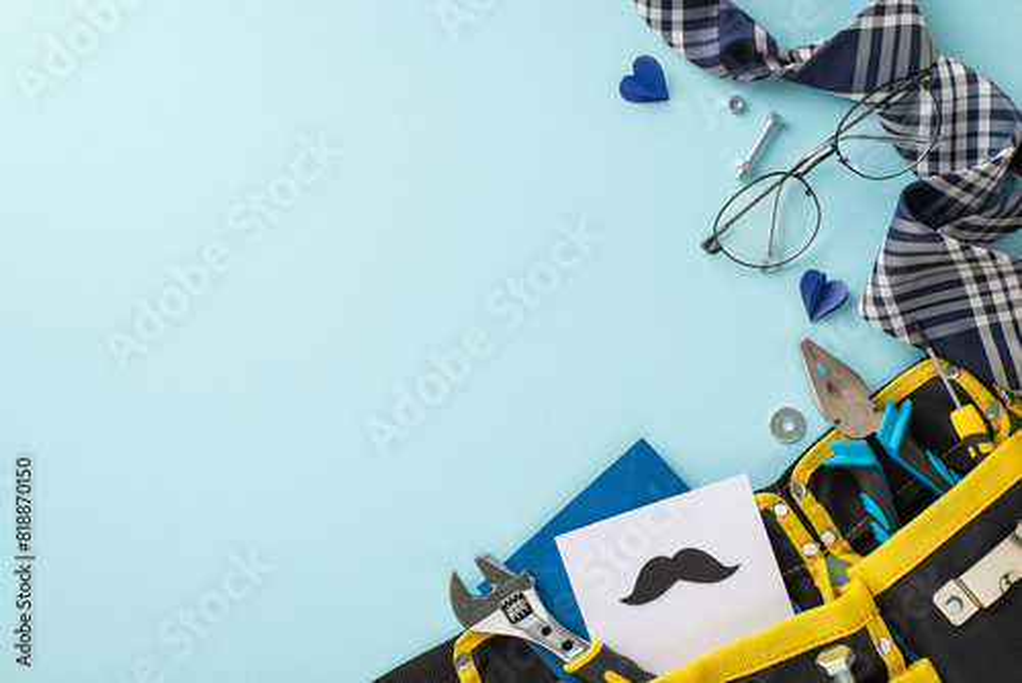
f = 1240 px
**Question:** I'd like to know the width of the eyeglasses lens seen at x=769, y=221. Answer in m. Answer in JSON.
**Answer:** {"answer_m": 0.05}

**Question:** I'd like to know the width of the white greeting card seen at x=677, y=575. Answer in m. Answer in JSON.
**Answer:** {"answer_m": 0.10}

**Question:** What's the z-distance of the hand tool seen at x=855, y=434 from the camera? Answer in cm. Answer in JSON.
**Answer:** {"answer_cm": 60}

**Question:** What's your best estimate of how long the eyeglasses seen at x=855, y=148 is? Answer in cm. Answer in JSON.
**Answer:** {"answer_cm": 14}

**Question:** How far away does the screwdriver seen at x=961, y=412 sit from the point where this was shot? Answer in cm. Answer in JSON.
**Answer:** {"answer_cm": 59}

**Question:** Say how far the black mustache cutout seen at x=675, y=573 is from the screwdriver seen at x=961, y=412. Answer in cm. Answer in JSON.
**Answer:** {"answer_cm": 16}

